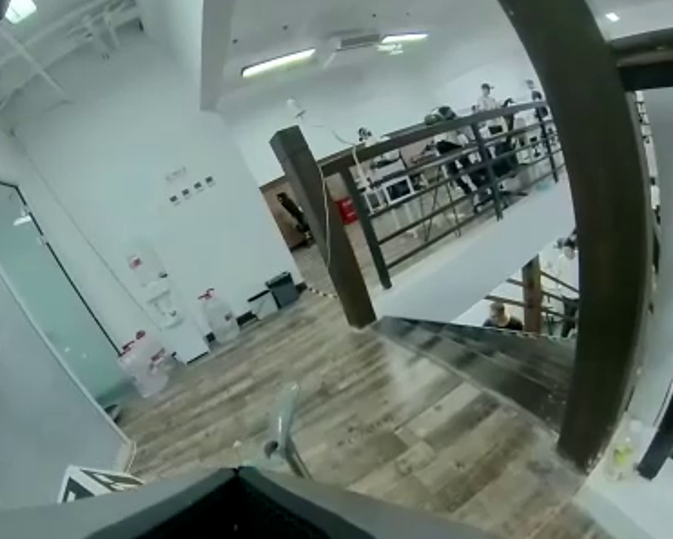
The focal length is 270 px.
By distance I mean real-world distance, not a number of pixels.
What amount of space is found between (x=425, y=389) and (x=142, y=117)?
3165mm

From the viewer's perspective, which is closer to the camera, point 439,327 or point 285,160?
point 285,160

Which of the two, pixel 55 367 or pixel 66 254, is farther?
pixel 66 254

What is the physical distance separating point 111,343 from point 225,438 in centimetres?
171.9

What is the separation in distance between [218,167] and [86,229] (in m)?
1.457

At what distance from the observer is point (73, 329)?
1.520 m

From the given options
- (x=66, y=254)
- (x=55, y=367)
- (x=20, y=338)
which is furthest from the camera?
(x=66, y=254)

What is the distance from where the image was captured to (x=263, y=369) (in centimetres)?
176.3

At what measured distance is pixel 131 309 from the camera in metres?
2.152

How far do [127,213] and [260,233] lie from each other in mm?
1347

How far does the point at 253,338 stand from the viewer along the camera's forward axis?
234.2 cm

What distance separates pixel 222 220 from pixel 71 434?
2.265 m

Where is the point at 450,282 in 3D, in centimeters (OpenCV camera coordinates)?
(85.5, 7.4, 213.5)

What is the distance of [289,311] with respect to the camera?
2.634m

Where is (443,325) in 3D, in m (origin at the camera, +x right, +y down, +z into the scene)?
(0.802, 0.386, 2.072)

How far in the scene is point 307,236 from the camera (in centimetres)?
547.8

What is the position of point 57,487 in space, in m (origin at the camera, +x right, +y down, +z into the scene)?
(-1.184, 0.949, 0.530)

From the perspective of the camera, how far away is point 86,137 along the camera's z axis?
189.8cm

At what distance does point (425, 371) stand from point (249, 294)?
1991 mm

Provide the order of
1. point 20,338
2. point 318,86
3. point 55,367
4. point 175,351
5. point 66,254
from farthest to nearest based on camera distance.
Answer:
point 318,86, point 175,351, point 66,254, point 55,367, point 20,338

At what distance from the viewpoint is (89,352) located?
1.609m

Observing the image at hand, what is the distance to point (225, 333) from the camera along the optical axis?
247.6 centimetres

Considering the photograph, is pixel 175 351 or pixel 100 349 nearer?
pixel 100 349
